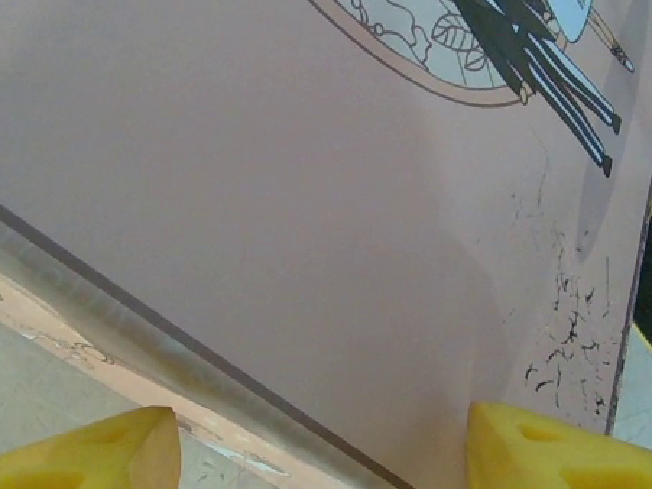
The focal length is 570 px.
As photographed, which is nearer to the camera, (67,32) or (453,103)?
(67,32)

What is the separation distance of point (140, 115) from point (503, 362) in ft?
0.256

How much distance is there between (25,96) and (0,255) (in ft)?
0.068

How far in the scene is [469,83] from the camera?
4.64 inches

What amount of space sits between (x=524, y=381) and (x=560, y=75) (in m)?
0.074

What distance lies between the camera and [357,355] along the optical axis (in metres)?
0.092

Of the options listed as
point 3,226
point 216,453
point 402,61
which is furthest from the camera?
point 216,453

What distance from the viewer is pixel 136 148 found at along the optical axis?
0.257ft

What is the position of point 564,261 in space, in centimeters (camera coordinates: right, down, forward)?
(5.2, 0.4, 12.5)

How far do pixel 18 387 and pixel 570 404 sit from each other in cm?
12.3

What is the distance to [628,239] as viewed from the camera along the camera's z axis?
0.461ft

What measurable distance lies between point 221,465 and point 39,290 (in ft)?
0.340

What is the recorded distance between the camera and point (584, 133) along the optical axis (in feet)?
0.452

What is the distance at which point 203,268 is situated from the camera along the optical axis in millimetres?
81

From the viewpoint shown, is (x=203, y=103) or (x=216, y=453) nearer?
(x=203, y=103)

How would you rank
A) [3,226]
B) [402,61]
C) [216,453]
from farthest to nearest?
[216,453] > [402,61] > [3,226]

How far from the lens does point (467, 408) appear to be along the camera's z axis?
0.101m

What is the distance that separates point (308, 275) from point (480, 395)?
0.133ft

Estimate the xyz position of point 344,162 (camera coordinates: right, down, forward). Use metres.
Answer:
(0.003, -0.014, 0.097)

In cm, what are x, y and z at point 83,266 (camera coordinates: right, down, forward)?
(-3.1, 0.3, 7.2)

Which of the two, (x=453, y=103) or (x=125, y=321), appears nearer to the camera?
(x=125, y=321)

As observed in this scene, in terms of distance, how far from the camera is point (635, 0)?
0.163 metres

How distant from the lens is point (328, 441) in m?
0.086
